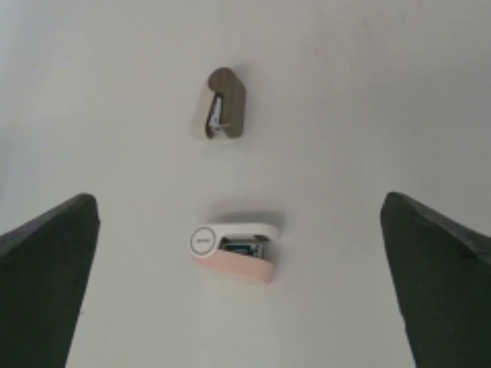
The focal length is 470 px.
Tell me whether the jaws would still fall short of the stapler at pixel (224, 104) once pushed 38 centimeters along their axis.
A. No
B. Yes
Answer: A.
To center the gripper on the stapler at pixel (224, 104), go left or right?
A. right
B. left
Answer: B.
